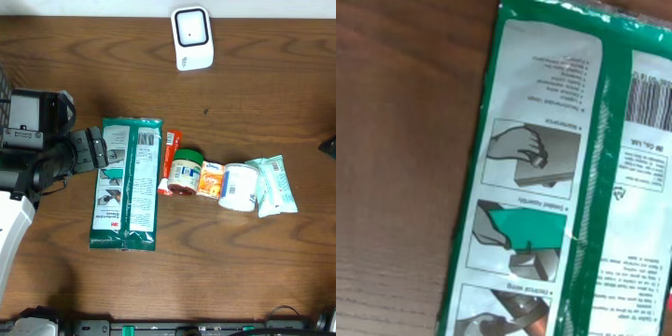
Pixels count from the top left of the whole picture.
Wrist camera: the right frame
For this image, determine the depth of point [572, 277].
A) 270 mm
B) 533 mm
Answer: A) 270 mm
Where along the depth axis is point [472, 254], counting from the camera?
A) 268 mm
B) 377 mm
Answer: A) 268 mm
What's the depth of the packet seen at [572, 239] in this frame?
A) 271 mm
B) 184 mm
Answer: A) 271 mm
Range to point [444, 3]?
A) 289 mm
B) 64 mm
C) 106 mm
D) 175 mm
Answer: A) 289 mm
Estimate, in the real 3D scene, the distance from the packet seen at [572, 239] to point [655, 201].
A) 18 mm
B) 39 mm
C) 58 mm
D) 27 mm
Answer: C) 58 mm
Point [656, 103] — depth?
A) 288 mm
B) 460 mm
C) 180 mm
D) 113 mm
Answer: A) 288 mm
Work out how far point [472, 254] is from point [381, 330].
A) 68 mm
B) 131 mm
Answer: A) 68 mm
